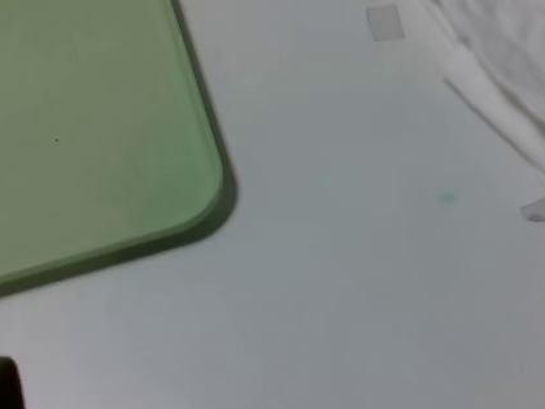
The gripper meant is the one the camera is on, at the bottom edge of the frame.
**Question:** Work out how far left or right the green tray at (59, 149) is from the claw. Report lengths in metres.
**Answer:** 0.144 metres left

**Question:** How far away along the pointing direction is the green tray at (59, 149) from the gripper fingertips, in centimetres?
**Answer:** roughly 31.5 centimetres

